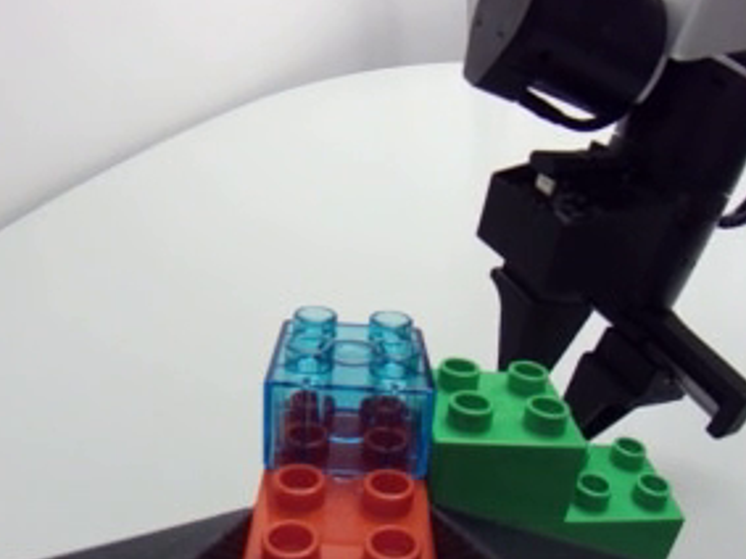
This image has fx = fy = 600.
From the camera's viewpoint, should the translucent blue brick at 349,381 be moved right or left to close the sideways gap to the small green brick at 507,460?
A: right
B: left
A: right
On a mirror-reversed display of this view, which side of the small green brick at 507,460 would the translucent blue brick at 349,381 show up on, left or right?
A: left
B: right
B: right
